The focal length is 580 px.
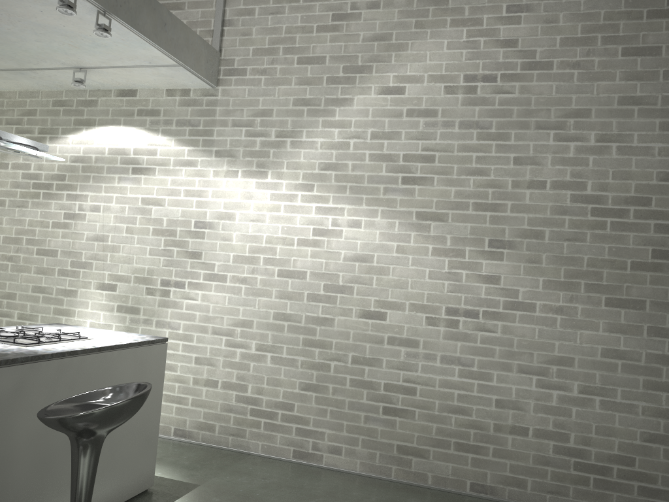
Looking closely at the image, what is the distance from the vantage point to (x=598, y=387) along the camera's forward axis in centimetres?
395

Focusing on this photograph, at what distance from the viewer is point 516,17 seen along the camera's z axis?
4.28 metres

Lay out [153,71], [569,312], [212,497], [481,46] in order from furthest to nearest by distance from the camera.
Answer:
[153,71] → [481,46] → [569,312] → [212,497]

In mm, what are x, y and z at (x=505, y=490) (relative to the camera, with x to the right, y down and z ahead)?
(1207, 1685, 4077)

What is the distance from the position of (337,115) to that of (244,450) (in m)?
2.79

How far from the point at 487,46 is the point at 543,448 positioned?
2930mm

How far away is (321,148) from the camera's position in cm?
465

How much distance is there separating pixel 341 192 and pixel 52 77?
280 centimetres

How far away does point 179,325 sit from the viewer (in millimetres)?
4912

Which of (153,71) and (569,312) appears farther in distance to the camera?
(153,71)

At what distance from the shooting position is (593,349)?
13.1 ft

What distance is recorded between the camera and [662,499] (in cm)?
380

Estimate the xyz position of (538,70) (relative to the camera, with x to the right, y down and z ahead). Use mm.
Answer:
(1483, -1312, 4209)

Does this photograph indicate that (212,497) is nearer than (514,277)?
Yes

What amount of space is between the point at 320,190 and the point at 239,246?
0.83 m

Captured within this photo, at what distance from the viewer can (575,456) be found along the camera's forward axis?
13.0 feet

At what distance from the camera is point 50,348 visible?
296 centimetres

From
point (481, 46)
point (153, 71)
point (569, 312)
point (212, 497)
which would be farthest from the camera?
point (153, 71)

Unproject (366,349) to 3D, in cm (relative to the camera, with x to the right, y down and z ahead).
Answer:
(24, 75, 443)

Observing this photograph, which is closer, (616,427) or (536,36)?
(616,427)

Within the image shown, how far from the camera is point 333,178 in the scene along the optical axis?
181 inches

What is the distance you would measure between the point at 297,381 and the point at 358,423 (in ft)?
1.89

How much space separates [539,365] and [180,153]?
11.0ft
